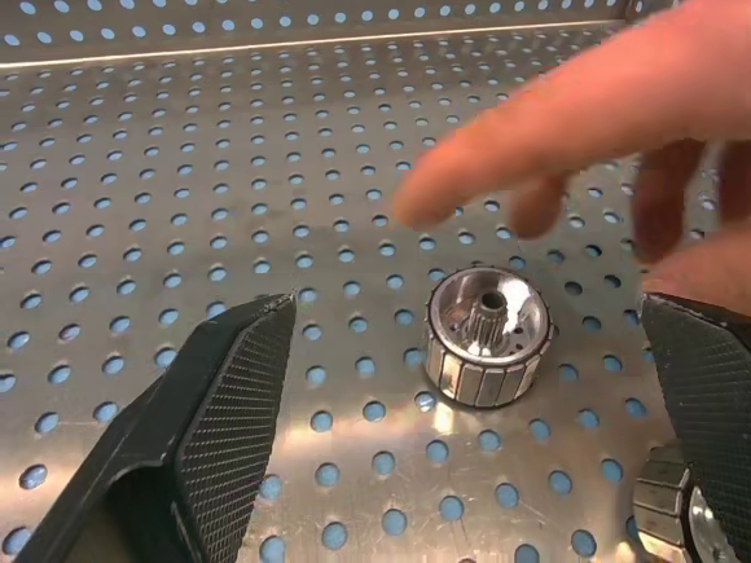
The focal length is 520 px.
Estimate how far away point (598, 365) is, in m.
0.17
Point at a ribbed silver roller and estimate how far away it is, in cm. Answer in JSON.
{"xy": [487, 317], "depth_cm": 15.5}
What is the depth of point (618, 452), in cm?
15.4
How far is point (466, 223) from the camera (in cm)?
21.9
